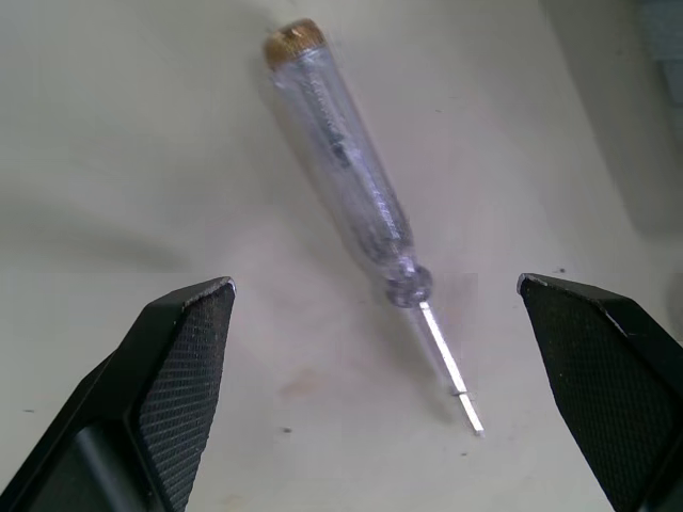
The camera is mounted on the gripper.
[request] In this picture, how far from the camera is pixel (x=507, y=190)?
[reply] ~106 mm
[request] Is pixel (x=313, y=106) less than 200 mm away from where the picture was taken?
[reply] yes
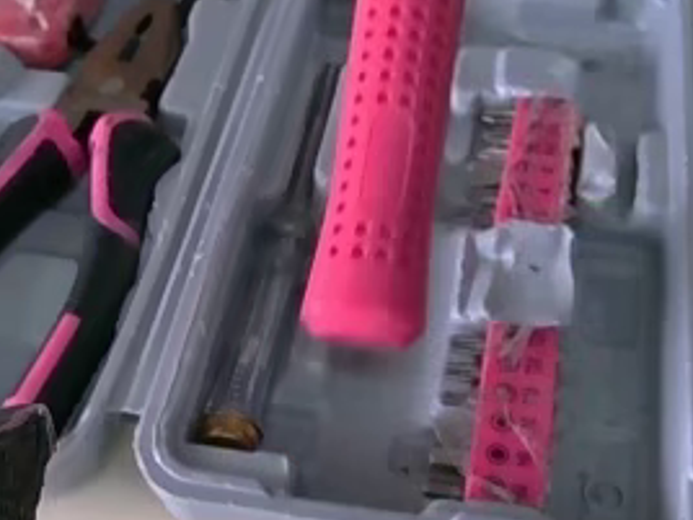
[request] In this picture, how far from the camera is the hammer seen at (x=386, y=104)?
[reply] ~209 mm
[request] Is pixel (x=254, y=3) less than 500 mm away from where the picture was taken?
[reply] yes
